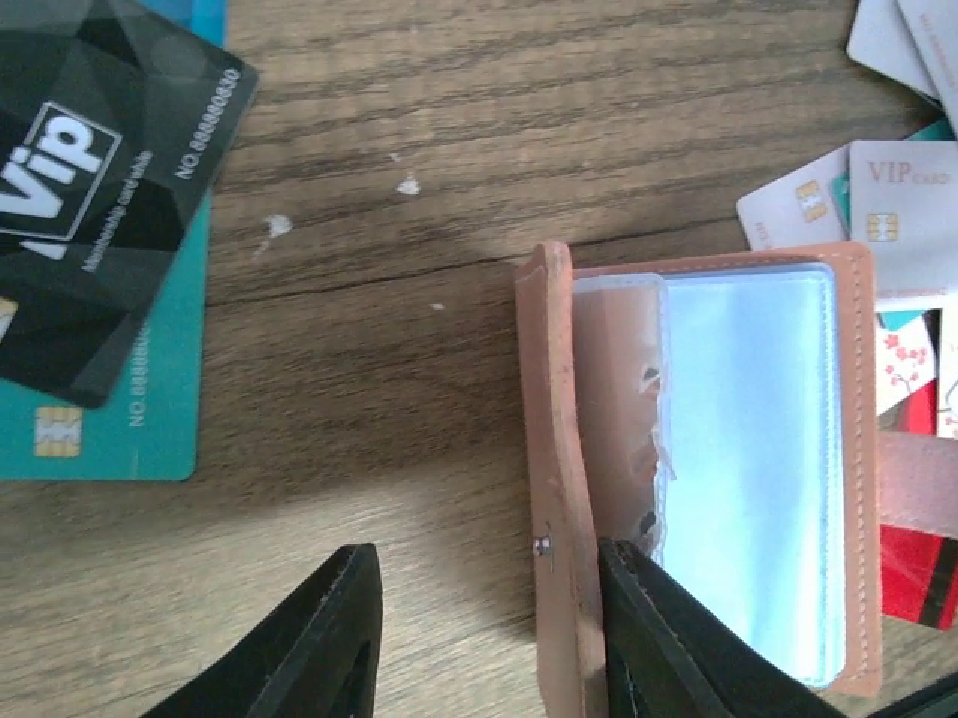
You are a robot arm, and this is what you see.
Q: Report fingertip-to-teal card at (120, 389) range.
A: 9.4 cm
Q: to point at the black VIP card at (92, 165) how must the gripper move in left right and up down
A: 8.6 cm to the left, 5.8 cm up
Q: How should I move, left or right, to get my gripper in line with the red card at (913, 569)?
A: right
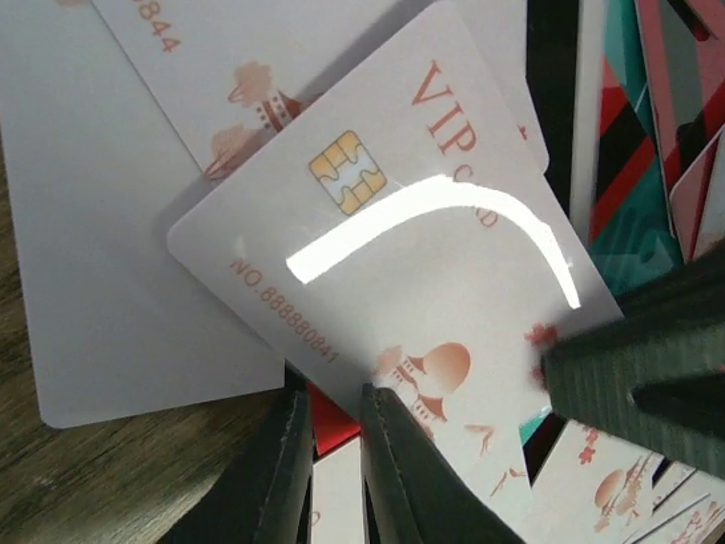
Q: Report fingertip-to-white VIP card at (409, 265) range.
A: 3.1 cm
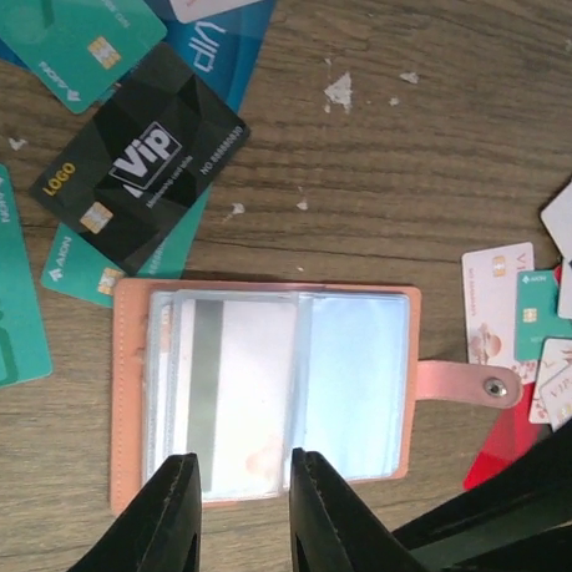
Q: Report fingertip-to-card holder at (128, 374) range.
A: 12.5 cm
